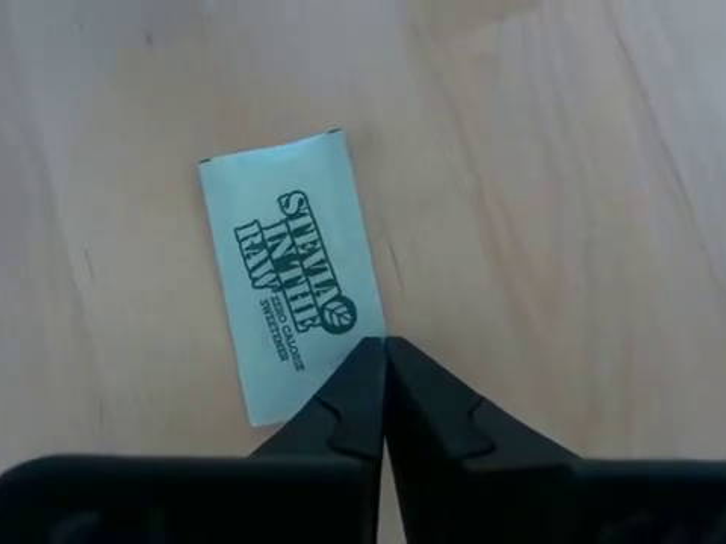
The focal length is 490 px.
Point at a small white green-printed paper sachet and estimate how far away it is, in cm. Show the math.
Pixel: (279, 189)
Edge pixels: (225, 293), (371, 262)
Size in pixels = sqrt((371 - 225)^2 + (293 - 262)^2) = 149 px
True size: about 3.0 cm
Distance from the camera = focal length * true size / size in pixels = 490 * 3.0 / 149 = 9.9 cm
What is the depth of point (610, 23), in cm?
9.7
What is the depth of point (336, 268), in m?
0.097
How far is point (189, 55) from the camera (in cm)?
10.6
